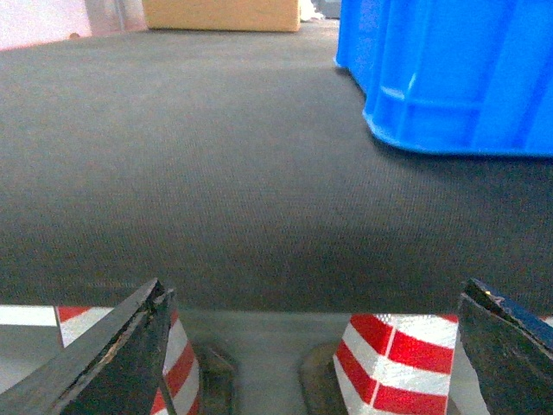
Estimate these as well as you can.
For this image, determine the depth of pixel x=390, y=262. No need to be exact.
About 0.17 m
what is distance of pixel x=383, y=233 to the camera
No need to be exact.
About 0.17 m
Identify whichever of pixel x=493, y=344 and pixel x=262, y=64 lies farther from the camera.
Pixel x=262, y=64
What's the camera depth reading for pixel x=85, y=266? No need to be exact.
About 0.18 m
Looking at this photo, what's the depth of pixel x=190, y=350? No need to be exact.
About 0.76 m
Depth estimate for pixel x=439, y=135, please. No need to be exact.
About 0.20 m
